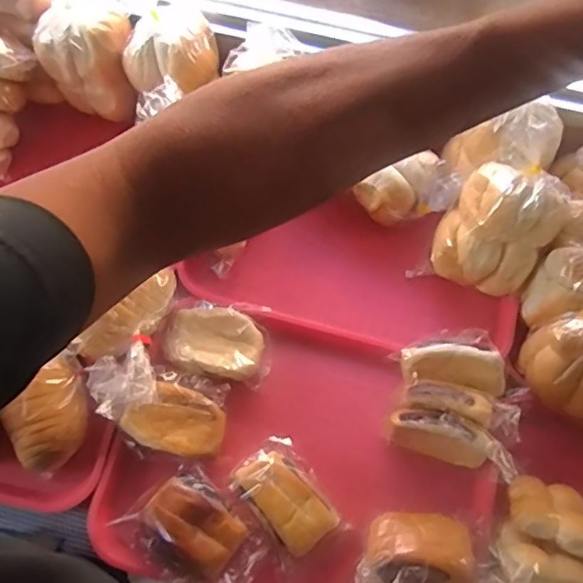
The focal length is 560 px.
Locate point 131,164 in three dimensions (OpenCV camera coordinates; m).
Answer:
(-0.072, -0.057, 0.253)

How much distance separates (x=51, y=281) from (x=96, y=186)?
50 millimetres

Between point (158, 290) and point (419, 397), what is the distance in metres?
0.302

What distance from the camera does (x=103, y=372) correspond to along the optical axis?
59.2 cm

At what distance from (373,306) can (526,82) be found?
0.471 m

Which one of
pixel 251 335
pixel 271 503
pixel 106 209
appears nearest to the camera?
pixel 106 209

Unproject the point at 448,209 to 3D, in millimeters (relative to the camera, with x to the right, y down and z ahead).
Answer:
(189, -99, 679)

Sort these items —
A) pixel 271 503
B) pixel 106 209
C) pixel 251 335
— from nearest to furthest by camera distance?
pixel 106 209, pixel 271 503, pixel 251 335

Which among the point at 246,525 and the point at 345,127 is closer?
the point at 345,127

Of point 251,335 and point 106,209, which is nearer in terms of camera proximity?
point 106,209

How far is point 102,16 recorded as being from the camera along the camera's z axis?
2.180 feet

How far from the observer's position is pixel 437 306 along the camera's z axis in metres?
0.702

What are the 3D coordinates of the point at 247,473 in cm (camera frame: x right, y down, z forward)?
(-4.7, 19.7, 60.7)

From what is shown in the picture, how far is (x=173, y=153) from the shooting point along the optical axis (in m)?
0.251

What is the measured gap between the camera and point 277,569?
590mm

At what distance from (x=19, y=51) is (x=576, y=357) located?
2.390 feet

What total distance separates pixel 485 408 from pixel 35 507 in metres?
0.491

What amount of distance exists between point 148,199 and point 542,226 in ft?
1.665

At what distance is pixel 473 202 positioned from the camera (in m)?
0.625

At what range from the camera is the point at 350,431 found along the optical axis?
659mm

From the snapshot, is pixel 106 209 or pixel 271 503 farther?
pixel 271 503

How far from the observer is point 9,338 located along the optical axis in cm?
20.9

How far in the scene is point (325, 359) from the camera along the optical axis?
67.3 centimetres
